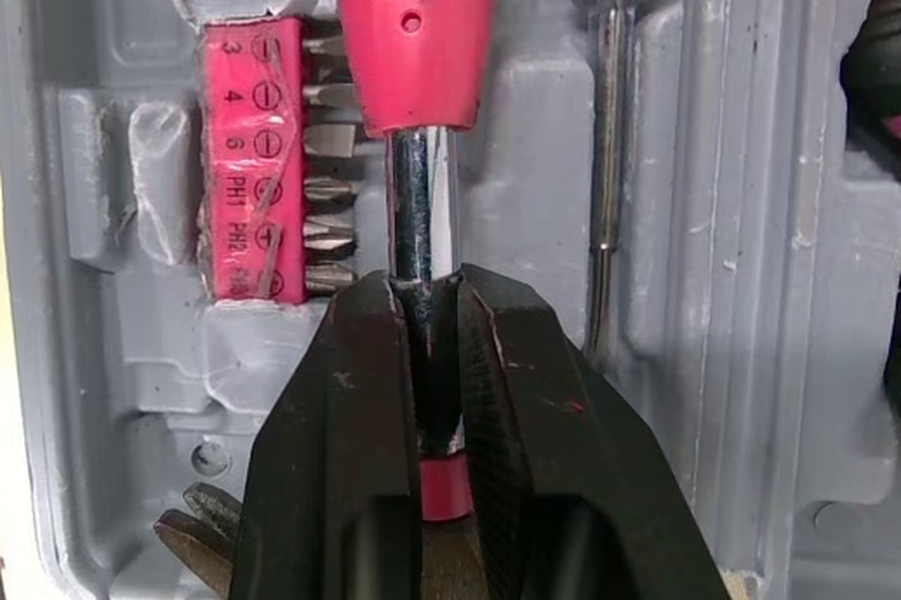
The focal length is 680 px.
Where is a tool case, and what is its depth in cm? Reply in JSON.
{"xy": [780, 340], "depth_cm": 9.8}
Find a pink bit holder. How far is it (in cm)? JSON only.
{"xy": [254, 166], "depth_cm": 10.6}
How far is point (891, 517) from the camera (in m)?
0.100
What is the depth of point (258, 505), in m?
0.061
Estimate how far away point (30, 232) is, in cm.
11.5
